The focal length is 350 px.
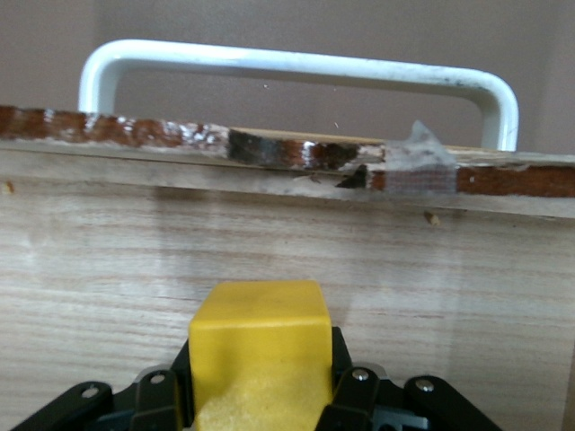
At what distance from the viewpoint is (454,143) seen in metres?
0.274

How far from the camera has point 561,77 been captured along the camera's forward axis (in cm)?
26.9

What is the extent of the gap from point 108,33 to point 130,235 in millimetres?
185

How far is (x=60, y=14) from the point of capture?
25.3 cm

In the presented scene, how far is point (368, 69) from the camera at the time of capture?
0.127m

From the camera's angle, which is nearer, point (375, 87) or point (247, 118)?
point (375, 87)

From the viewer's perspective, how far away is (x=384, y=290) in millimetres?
166

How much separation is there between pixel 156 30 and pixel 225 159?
8.42 inches

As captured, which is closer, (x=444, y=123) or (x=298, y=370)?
(x=298, y=370)

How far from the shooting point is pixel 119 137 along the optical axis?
0.093 m

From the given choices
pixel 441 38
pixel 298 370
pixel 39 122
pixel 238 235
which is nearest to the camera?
pixel 39 122

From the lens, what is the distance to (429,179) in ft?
0.315

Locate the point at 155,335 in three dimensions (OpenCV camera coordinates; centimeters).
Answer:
(-6.5, 5.7, 16.7)

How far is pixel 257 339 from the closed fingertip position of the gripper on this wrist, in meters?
0.050

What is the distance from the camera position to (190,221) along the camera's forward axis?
159mm

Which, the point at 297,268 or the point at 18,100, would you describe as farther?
the point at 18,100

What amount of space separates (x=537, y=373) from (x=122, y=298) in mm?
209

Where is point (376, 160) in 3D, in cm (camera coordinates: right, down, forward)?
(2.5, -1.7, 10.2)

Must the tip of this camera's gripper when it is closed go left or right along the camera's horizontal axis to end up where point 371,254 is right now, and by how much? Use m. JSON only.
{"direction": "right", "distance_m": 0.049}

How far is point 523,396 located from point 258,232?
0.159 metres

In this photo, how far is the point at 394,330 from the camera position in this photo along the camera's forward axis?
6.65 inches

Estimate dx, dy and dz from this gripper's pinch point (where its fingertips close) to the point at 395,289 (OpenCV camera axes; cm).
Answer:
(6.1, -2.5, 0.2)

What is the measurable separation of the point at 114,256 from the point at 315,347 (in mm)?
103

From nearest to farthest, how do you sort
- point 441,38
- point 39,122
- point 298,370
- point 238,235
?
point 39,122
point 298,370
point 238,235
point 441,38

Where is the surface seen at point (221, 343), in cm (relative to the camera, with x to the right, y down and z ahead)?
(-2.3, 4.3, 11.7)

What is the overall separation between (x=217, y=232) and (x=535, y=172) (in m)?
0.122

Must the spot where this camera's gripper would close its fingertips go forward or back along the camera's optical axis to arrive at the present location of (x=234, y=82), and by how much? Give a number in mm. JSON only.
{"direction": "forward", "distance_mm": 99}
